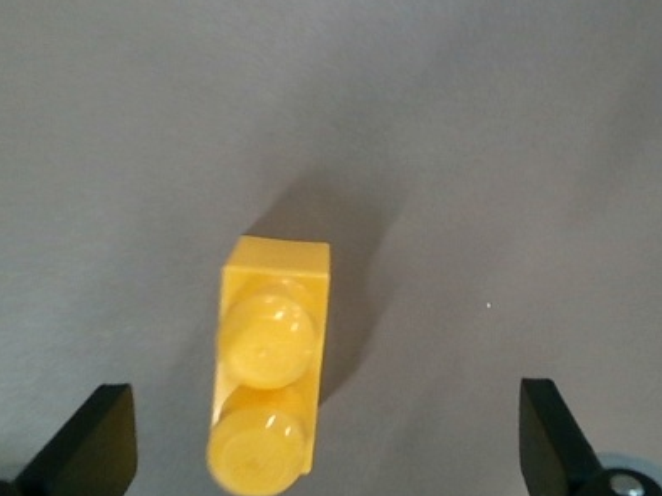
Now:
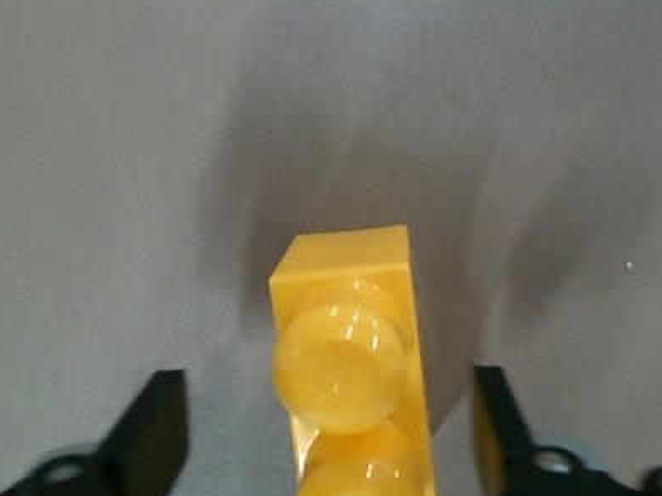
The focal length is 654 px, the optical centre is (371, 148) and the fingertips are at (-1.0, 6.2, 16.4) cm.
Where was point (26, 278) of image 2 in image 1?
[8, 227]
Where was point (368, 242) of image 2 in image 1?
[300, 252]
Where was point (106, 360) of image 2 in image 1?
[65, 306]
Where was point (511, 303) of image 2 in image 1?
[397, 316]
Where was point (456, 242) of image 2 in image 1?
[364, 263]
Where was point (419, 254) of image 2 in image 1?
[335, 267]
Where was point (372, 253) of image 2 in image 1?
[302, 261]
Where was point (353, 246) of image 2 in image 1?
[288, 253]
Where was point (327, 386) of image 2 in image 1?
[257, 351]
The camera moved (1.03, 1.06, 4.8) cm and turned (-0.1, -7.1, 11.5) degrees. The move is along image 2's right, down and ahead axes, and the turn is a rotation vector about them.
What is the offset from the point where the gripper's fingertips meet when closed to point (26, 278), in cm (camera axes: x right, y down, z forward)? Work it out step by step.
Match in image 1: (8, 227)
Lens distortion: small
With the camera's turn undone = (8, 227) rotated by (0.1, 7.1, -11.5) degrees = (128, 280)
Parallax in x = 128 - 26 = 102 px
Pixels from centre = 128 - 371 = -243 px
Depth = (focal length * move right - pixels from centre * move ahead) / parallax = (654 * 1.03 - (-243) * 4.8) / 102 = (673.62 - (-1166.4)) / 102 = 1840.02 / 102 = 18.0 cm
Right of the camera = (x - centre x) * depth / focal length = (26 - 371) * 18.0 / 654 = -9.5 cm
Down from the camera = (y - centre y) * depth / focal length = (278 - 148) * 18.0 / 654 = 3.6 cm
From the fingertips = (right, down, depth) - fingertips = (-9.5, 3.6, 18.0) - (-1.0, 6.2, 16.4) = (-8.5, -2.6, 1.6) cm
Would the fingertips close on that exact spot? no
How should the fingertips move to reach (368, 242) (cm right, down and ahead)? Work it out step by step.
Match in image 1: (300, 252)
Lens distortion: small
With the camera's turn undone = (300, 252) rotated by (0.1, 7.1, -11.5) degrees = (403, 254)
Parallax in x = 403 - 368 = 35 px
Pixels from centre = 403 - 371 = 32 px
Depth = (focal length * move right - pixels from centre * move ahead) / parallax = (654 * 1.03 - 32 * 4.8) / 35 = (673.62 - 153.6) / 35 = 520.02 / 35 = 14.9 cm
Right of the camera = (x - centre x) * depth / focal length = (368 - 371) * 14.9 / 654 = -0.1 cm
Down from the camera = (y - centre y) * depth / focal length = (242 - 148) * 14.9 / 654 = 2.1 cm
From the fingertips = (right, down, depth) - fingertips = (-0.1, 2.1, 14.9) - (-1.0, 6.2, 16.4) = (0.9, -4.1, -1.5) cm
Would the fingertips close on that exact spot? no
